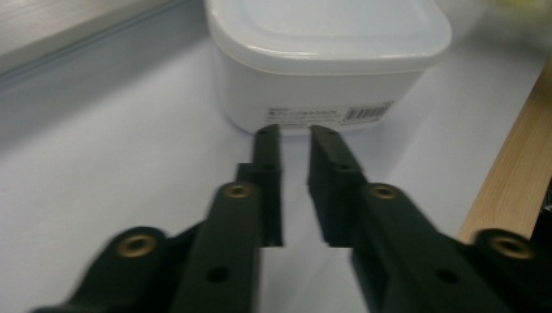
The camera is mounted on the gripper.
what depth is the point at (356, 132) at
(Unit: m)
about 0.175 m
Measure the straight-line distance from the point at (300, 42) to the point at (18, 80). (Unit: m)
about 0.161 m
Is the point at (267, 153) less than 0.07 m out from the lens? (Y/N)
N
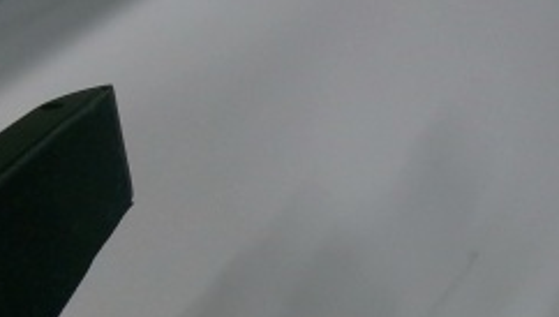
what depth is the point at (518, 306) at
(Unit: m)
about 0.130 m
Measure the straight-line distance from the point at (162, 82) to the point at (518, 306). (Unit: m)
about 0.129 m
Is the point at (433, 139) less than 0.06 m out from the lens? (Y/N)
N
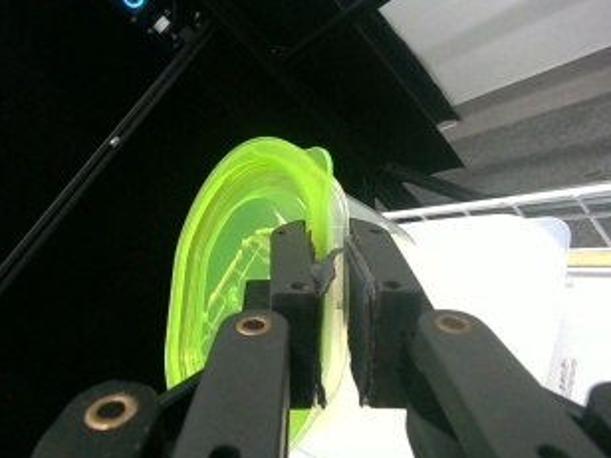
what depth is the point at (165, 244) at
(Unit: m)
about 1.144 m
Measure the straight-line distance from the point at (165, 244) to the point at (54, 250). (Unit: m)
about 0.267 m
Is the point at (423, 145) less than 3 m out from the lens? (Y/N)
Y
